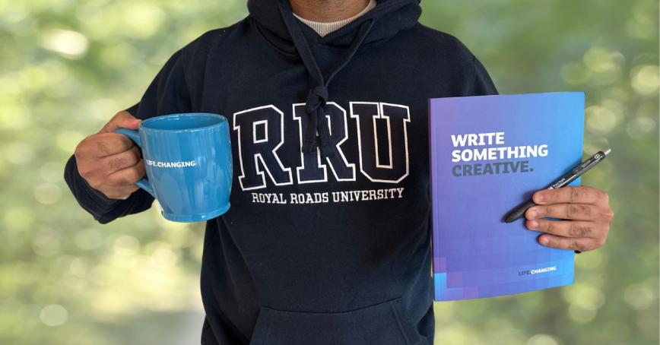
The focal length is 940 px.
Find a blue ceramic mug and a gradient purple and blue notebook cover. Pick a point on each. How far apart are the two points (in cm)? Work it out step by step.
Blue ceramic mug: pixel (186, 164), depth ≈ 99.4 cm
Gradient purple and blue notebook cover: pixel (497, 189), depth ≈ 107.1 cm
Gap across the image ≈ 34.2 cm
Depth gap = 107.1 - 99.4 = 7.7 cm
Total distance = √(gap across the image² + depth gap²) = √(34.2² + 7.7²) = 35.1 cm
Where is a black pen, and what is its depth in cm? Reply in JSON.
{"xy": [560, 183], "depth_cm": 107.4}
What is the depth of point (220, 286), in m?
1.270
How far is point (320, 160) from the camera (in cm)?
116.4
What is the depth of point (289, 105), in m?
1.174
